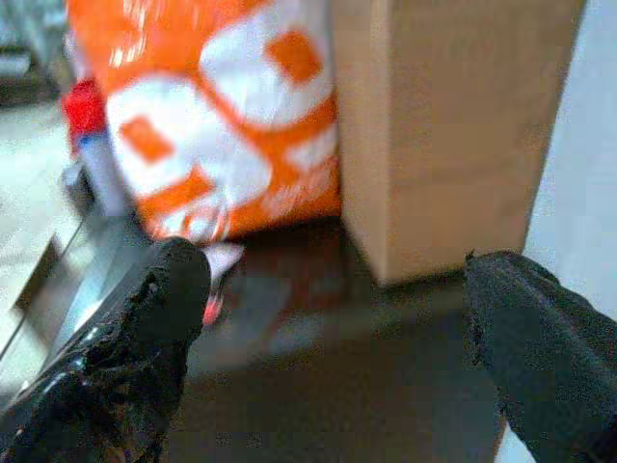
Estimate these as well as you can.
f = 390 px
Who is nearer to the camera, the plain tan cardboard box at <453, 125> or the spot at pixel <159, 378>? It looks like the spot at pixel <159, 378> is nearer.
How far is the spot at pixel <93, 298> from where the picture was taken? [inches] Around 18.2in.
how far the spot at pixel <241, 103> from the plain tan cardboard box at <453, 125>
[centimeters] 22.9cm
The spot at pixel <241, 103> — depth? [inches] It's roughly 17.2in from the lens.
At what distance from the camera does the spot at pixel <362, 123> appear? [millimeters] Depth: 393mm.
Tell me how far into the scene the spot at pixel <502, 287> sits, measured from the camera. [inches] I'd say 3.3in.
